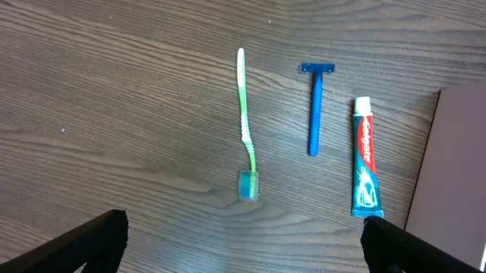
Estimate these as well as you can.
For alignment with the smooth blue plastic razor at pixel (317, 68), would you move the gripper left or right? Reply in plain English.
Right, judging by the image.

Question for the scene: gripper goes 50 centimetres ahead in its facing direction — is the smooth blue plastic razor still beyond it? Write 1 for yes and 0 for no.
0

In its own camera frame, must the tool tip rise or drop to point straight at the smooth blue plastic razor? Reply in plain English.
Direction: up.

